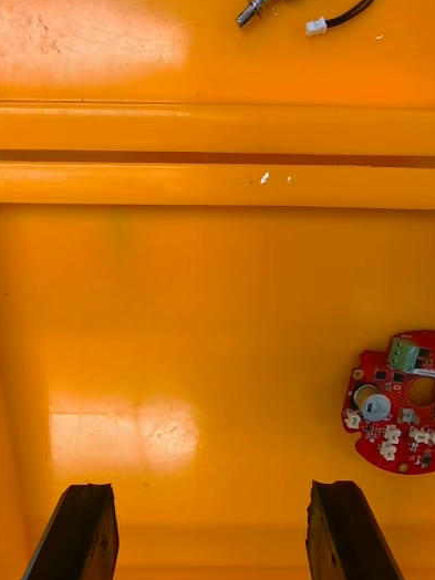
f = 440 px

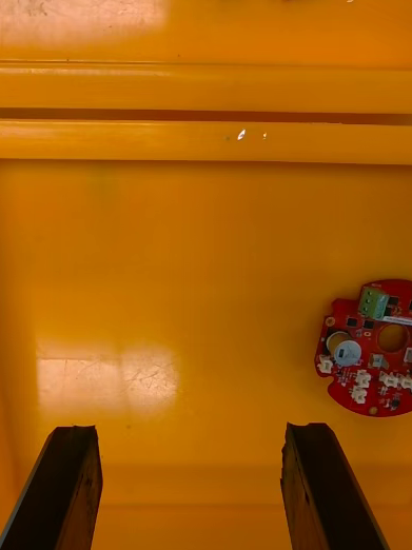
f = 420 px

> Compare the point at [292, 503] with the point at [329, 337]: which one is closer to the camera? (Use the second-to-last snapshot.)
the point at [329, 337]
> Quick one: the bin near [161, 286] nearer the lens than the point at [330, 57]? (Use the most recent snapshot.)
nope
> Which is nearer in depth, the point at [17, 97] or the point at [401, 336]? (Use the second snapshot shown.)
the point at [17, 97]
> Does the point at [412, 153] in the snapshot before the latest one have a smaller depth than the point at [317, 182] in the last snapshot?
yep
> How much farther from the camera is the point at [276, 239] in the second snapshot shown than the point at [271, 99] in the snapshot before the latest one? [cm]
3.2 cm
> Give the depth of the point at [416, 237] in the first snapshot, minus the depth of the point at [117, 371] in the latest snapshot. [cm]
-4.1 cm
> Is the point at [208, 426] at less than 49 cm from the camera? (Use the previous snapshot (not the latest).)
yep
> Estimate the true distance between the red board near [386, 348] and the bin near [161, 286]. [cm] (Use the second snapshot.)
14.4 cm
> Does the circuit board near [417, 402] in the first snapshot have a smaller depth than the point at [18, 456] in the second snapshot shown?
yep
